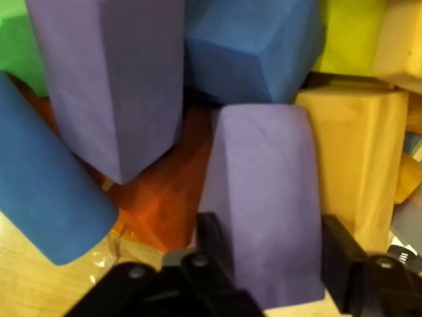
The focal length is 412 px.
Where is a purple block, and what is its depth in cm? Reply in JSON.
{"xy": [272, 179], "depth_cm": 15.4}
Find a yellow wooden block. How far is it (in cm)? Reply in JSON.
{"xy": [357, 161], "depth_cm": 16.1}
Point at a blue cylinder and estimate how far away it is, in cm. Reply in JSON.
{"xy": [19, 167], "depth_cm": 16.4}
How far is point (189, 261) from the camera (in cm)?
12.4
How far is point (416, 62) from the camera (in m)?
0.144
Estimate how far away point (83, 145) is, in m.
0.164
